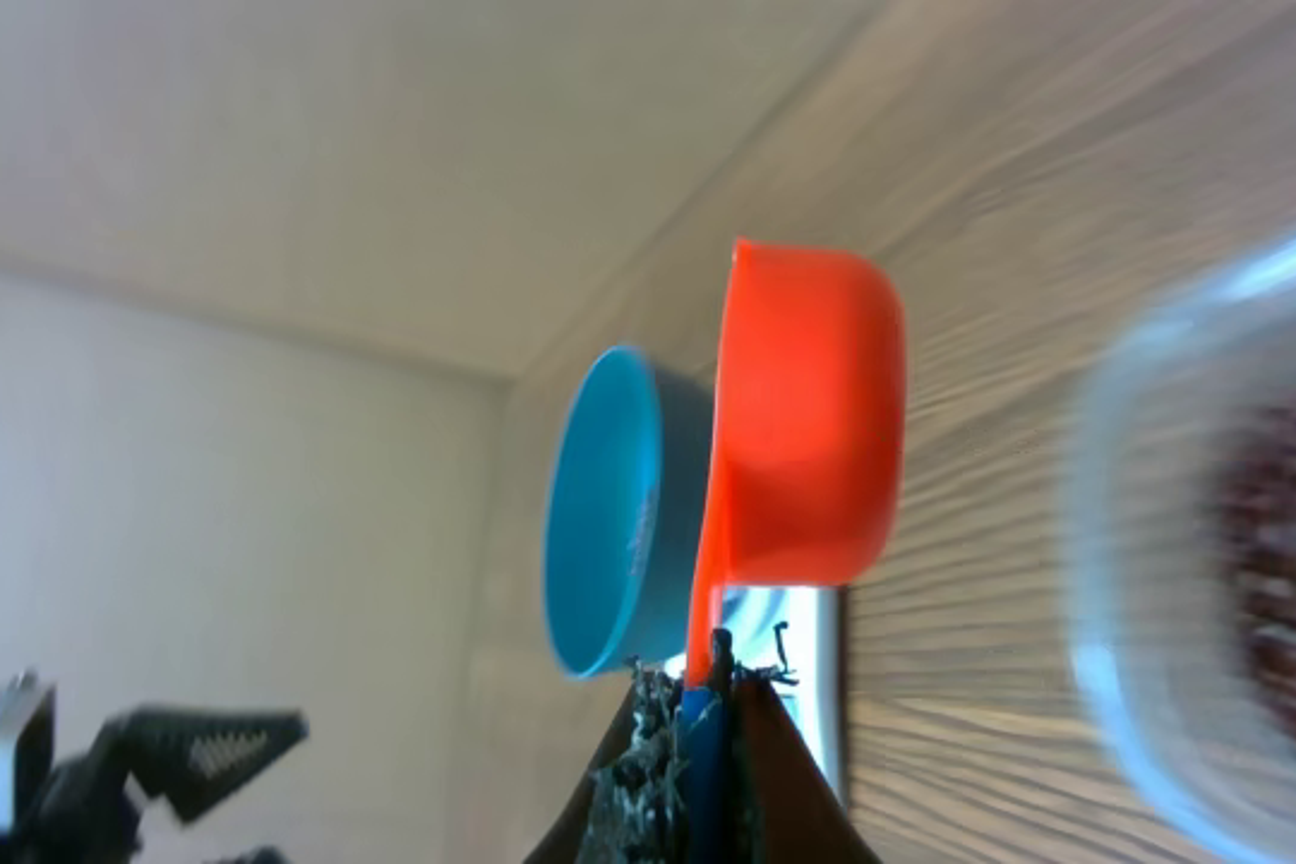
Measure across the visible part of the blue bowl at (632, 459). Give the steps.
Real size ≈ 13.9 cm
Opposite edges: (603, 670), (647, 359)
Size in the image = √((647 − 603)² + (670 − 359)²) = 314 px
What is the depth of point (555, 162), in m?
0.621
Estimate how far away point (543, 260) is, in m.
0.781
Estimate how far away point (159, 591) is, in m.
0.916
